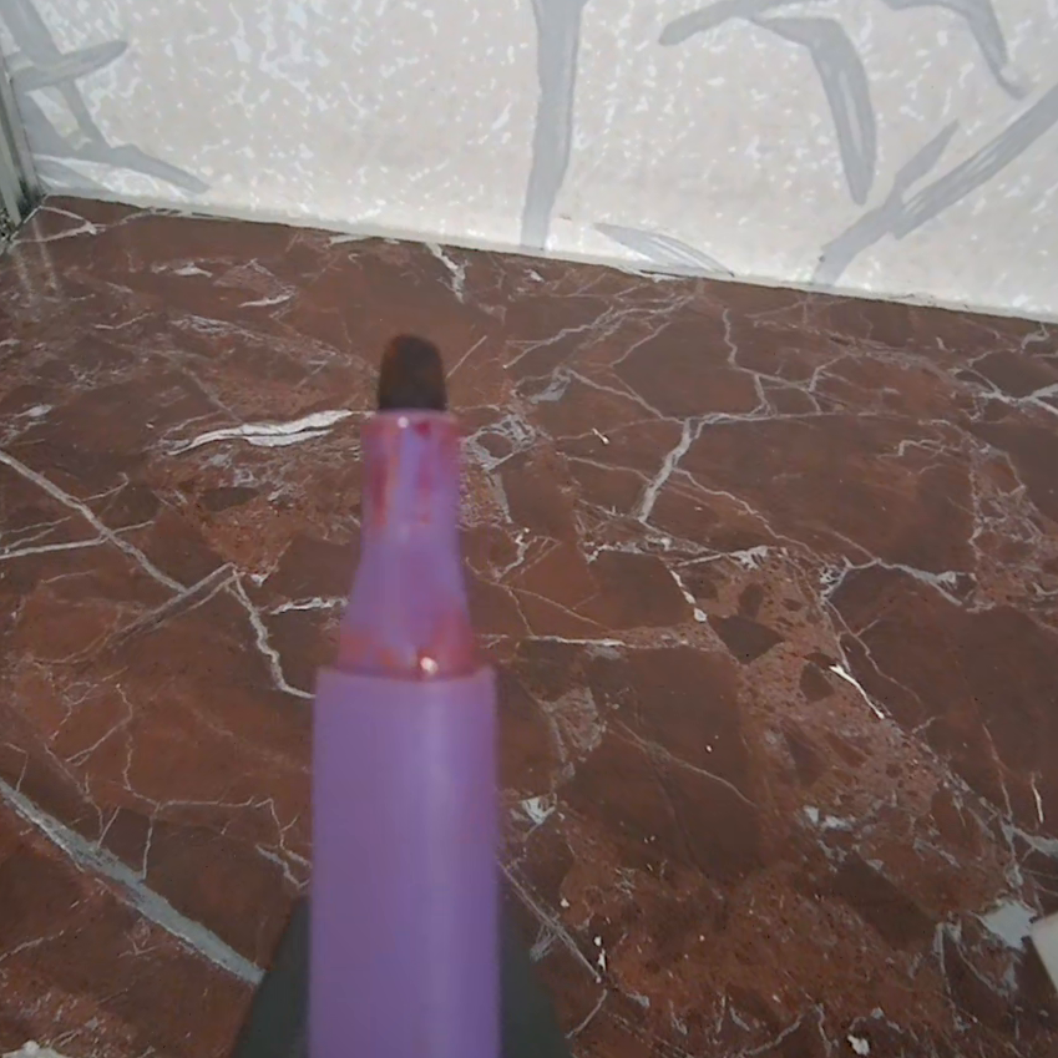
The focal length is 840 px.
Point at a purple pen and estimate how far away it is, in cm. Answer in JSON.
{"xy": [405, 778], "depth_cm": 6.1}
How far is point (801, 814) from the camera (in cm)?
33.0
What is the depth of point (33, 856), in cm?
31.0
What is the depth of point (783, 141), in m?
0.538
